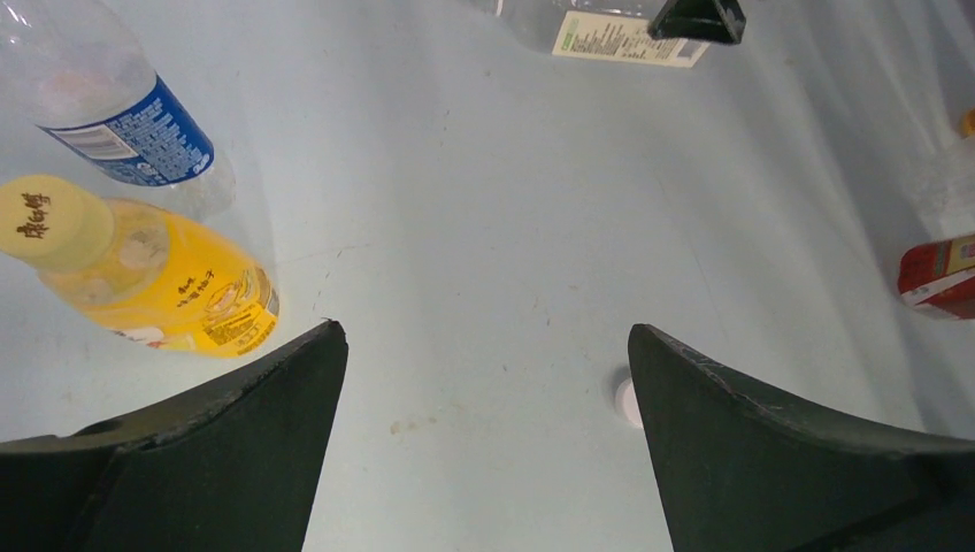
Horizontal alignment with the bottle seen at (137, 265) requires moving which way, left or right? left
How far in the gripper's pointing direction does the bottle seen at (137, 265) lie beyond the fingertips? 4.8 centimeters
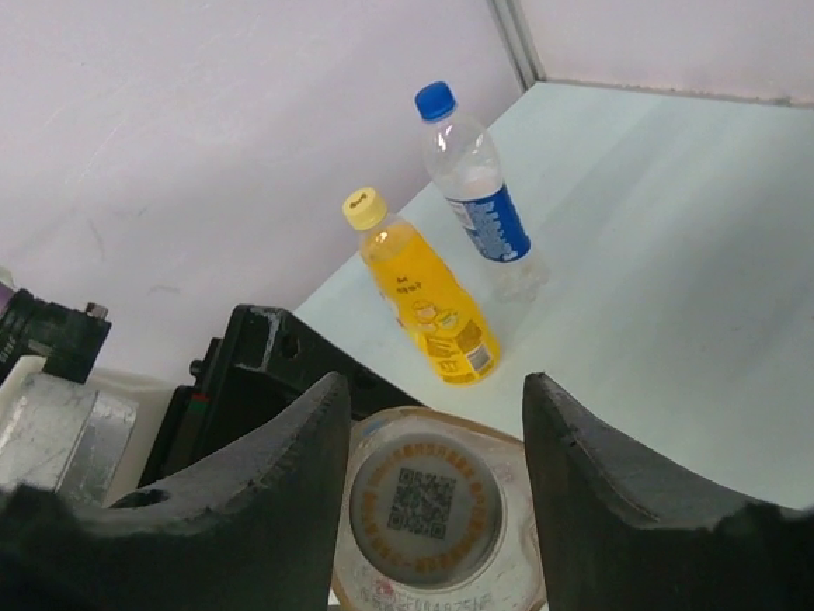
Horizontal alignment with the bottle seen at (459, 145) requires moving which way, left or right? right
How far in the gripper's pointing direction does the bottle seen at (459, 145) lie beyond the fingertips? 34.3 centimeters
